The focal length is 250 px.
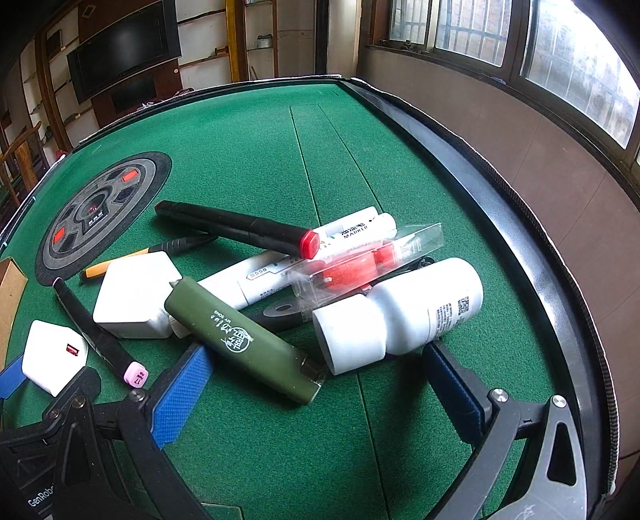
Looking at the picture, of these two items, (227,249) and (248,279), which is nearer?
(248,279)

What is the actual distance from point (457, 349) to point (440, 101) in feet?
4.362

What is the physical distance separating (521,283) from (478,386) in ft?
0.371

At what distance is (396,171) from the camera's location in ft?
0.694

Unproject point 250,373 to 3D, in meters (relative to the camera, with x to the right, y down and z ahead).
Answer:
(-0.028, 0.043, 0.093)

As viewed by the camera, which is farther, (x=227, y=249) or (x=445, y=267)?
(x=227, y=249)

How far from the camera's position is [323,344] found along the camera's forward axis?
9.0cm

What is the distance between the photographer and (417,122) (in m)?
0.291

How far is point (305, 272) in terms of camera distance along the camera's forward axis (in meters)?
0.119

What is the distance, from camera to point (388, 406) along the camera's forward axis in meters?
0.096

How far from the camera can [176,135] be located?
291mm

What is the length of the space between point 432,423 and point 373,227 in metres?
0.112

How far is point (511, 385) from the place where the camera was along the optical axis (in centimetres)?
9.4

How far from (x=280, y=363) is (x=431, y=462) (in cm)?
8.5

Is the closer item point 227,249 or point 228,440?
point 228,440

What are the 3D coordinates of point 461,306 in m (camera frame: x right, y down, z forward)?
(0.062, 0.016, 0.093)

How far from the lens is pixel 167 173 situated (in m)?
0.218

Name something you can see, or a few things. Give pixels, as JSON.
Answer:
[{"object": "clear box", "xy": [368, 260]}]
